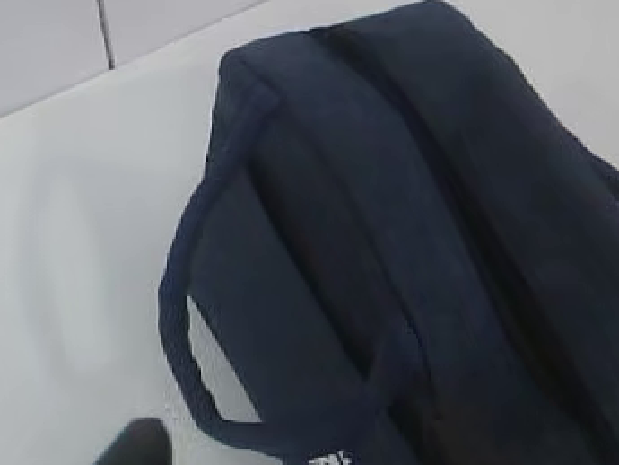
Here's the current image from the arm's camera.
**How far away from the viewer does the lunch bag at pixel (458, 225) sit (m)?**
Maybe 0.321 meters.

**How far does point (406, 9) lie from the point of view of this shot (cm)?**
Depth: 38.6 centimeters.

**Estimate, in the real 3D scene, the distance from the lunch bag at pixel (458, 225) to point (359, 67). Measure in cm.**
About 8.1 centimeters, straight-line.

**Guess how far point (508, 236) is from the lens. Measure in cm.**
It's 32.1 centimeters away.

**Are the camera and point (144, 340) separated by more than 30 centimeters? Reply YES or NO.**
YES

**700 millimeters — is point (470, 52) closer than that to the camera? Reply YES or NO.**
YES

